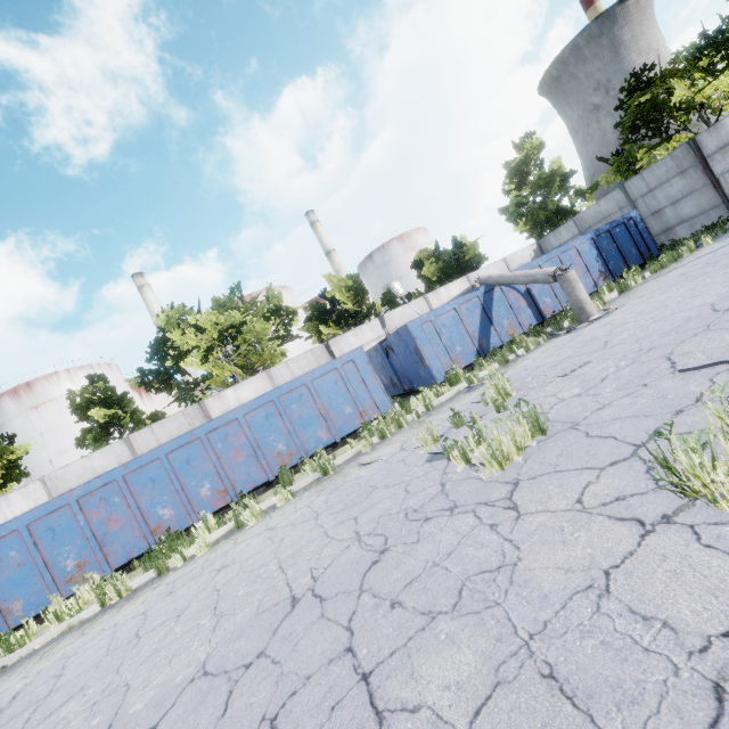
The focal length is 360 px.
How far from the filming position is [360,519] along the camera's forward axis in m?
4.50

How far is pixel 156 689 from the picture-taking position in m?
3.15

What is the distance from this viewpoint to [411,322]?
36.8 ft

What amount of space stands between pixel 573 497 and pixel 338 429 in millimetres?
7781

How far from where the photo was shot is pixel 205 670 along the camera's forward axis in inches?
120

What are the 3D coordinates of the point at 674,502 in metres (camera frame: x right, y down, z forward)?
(1.91, 0.85, 2.24)

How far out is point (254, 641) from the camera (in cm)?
310

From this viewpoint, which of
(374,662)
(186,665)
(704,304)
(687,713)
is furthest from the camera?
(704,304)

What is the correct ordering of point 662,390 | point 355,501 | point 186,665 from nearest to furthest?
point 186,665 < point 662,390 < point 355,501

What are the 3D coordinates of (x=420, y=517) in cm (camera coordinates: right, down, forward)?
(58, 158, 375)

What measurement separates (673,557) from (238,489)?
9.02 m

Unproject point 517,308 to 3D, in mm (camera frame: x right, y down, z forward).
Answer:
(5244, -1930, 12477)

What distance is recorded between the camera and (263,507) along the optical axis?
25.0 ft

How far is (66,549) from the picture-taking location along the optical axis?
26.5 ft

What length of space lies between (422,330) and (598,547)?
30.5 feet

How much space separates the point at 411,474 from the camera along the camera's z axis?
5156 millimetres

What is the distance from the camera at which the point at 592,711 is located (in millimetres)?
1434

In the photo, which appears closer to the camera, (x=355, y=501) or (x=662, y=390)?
(x=662, y=390)

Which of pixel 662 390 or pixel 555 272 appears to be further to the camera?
pixel 555 272

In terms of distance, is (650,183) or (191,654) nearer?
(191,654)

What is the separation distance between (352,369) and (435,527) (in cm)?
738

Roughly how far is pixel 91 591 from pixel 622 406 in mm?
10485

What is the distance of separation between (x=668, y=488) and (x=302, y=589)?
3163mm
